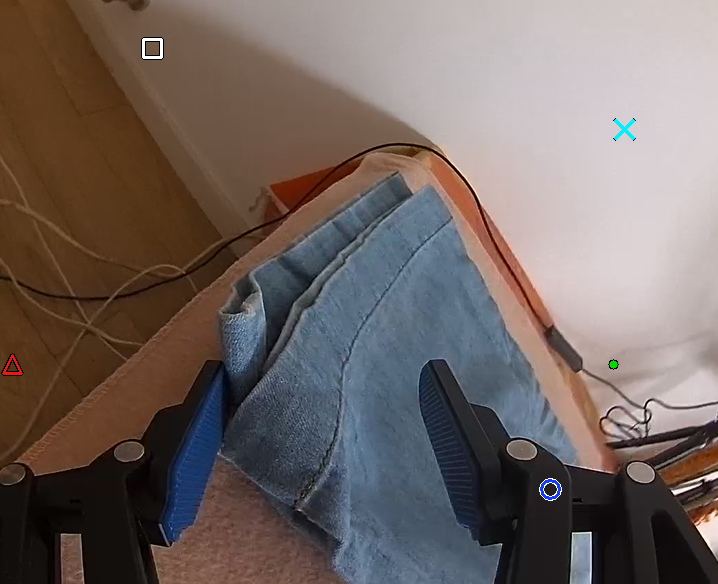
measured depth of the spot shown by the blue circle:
6.6 cm
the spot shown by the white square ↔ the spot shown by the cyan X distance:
62.4 cm
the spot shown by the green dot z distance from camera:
50.5 cm
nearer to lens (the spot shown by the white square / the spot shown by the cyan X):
the spot shown by the cyan X
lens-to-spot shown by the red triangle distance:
30.9 cm
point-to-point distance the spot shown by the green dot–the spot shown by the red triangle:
71.7 cm
